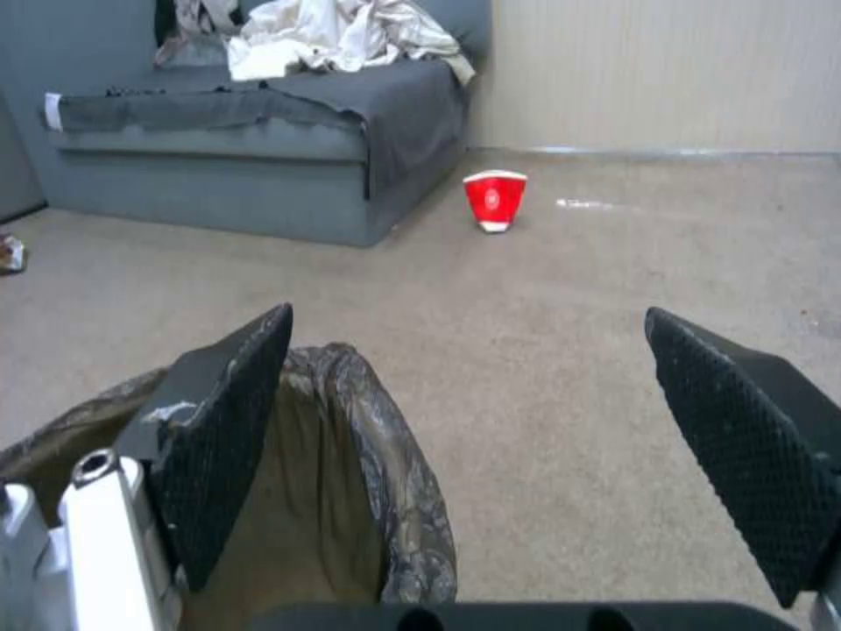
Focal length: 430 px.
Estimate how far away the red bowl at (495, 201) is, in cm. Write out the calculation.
True size ≈ 12.2 cm
Edge pixels: (469, 201), (520, 201)
Size in pixels = 520 − 469 = 51 px
Distance from the camera = focal length × true size / size in pixels = 430 × 12.2 / 51 = 102.9 cm
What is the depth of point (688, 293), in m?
0.790
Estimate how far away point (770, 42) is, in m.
1.186
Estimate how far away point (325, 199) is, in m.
1.039
